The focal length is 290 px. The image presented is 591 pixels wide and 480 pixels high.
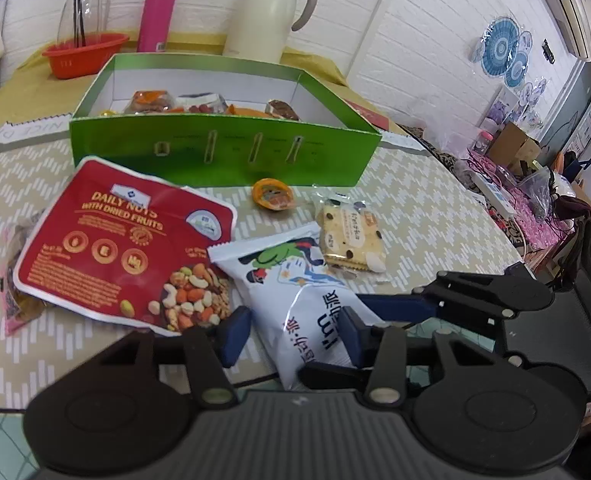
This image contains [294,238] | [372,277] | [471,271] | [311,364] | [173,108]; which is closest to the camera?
[311,364]

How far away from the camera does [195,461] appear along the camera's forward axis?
0.126 feet

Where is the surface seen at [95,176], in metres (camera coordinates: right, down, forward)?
(-0.138, -0.044, 0.158)

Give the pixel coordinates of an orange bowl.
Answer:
[85,54]

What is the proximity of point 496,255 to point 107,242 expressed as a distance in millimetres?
435

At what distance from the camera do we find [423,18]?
62.0 centimetres

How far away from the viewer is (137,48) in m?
0.41

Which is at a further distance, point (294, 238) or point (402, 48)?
point (402, 48)

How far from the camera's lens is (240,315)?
130 mm

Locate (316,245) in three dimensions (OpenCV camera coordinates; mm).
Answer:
(14, 4, 187)

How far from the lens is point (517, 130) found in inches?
41.65

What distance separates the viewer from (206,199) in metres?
0.20

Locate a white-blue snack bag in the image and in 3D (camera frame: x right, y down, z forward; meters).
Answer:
(299,291), at (0.002, 0.028, 0.154)

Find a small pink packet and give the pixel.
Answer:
(14,295)

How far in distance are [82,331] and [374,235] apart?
229 millimetres

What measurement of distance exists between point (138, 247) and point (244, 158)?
0.12 meters

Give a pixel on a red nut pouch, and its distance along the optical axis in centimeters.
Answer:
(117,241), 13.3 centimeters

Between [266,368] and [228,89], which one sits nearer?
[266,368]

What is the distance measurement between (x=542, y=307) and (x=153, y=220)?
0.24 meters

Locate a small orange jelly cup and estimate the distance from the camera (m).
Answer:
[272, 194], 0.231 m

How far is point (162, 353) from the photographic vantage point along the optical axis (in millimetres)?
81

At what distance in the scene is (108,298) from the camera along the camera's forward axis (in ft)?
0.37

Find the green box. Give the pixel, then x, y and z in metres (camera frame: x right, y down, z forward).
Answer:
(225, 153), at (-0.056, -0.068, 0.213)
